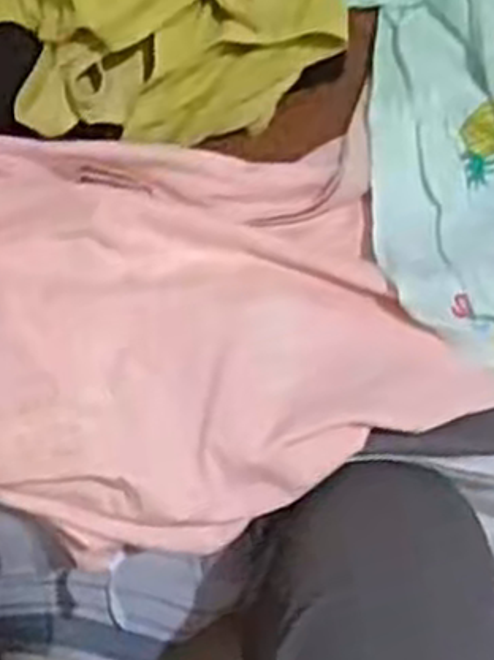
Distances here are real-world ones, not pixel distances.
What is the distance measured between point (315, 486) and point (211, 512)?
60 mm

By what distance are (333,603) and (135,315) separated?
0.180 metres

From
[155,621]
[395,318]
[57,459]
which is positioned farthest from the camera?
[155,621]

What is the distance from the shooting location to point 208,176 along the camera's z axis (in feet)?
2.165

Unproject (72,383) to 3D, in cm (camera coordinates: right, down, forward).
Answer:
(-8.9, 2.8, 58.6)

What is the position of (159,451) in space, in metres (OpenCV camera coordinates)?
(-0.044, 0.061, 0.575)

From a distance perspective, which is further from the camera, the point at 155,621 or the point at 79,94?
the point at 155,621

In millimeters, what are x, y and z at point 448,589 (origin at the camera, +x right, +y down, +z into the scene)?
(102, 132, 589)

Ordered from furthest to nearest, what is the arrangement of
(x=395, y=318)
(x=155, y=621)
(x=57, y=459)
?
(x=155, y=621) > (x=395, y=318) > (x=57, y=459)

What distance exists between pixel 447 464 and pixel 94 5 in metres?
0.310

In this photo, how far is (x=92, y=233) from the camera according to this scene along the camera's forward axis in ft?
2.026

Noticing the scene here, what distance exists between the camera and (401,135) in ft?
2.318

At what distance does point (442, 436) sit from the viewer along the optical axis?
64.1cm

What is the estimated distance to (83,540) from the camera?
589 mm

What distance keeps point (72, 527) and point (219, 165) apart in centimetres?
22.0

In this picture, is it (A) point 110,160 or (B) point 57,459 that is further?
(A) point 110,160

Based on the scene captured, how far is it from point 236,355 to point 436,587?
156 mm

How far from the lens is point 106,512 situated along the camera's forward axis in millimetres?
576

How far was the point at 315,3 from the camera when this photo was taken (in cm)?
65.9

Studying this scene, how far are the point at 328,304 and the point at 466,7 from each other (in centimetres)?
23.3

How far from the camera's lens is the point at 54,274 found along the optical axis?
610 millimetres

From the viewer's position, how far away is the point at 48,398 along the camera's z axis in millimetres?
580

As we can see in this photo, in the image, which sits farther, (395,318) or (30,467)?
(395,318)
